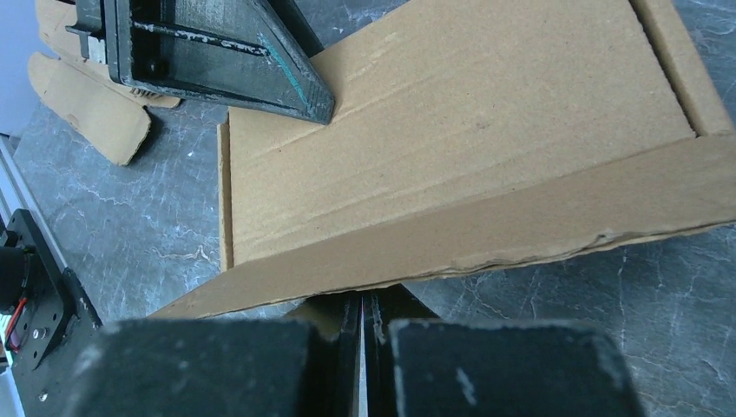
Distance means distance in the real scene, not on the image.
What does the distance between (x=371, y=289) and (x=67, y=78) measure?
1.749ft

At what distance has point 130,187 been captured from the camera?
0.331 m

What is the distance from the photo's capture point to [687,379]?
12.4 centimetres

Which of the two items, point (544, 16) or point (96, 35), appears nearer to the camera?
point (544, 16)

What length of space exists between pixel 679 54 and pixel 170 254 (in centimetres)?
30.3

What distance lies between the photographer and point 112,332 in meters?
0.033

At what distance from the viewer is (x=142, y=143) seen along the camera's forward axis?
33.6 cm

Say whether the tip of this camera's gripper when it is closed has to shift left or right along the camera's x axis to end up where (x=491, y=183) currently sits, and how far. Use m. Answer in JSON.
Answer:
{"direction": "right", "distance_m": 0.042}

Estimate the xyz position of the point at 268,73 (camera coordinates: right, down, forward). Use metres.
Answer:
(-0.041, -0.057, 0.156)

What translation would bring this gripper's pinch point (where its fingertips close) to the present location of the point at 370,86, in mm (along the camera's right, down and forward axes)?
(3, -67, 4)

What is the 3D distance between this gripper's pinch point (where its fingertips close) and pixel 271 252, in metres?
0.041

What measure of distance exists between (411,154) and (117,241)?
302 millimetres

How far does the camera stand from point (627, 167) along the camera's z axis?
0.098 metres

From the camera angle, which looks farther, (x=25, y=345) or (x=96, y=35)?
(x=25, y=345)

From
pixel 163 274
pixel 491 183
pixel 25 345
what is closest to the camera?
pixel 491 183

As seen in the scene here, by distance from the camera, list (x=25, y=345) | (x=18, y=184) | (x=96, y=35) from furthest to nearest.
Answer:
(x=18, y=184)
(x=25, y=345)
(x=96, y=35)

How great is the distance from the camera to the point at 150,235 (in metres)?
0.300

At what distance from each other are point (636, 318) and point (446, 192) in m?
0.084

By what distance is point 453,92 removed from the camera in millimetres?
134

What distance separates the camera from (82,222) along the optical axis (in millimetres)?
365

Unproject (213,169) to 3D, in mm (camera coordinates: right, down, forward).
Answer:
(-112, -29, 275)

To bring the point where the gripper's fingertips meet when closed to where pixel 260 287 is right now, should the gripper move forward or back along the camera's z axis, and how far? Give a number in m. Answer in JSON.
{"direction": "back", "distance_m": 0.031}

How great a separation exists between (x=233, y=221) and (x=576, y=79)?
0.150 metres

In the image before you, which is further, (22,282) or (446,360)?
(22,282)

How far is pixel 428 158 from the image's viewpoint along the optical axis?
134 millimetres

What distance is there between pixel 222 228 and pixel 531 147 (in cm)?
13.7

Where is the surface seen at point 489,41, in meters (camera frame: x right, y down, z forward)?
(0.043, -0.059, 0.131)
